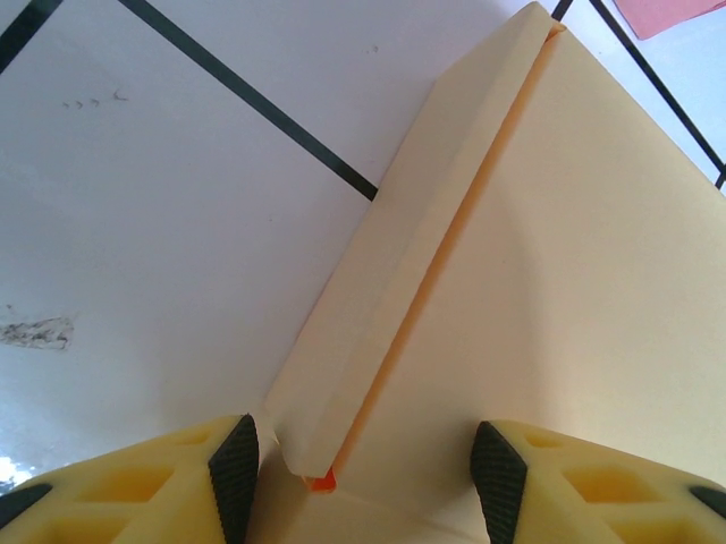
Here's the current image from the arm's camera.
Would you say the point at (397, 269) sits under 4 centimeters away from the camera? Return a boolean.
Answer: False
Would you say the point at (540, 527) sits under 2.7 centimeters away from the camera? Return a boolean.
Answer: False
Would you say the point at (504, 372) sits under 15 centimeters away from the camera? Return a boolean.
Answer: True
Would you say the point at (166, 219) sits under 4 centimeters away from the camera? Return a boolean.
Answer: False
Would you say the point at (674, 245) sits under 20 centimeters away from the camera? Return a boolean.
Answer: True
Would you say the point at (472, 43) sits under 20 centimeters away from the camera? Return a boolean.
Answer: True
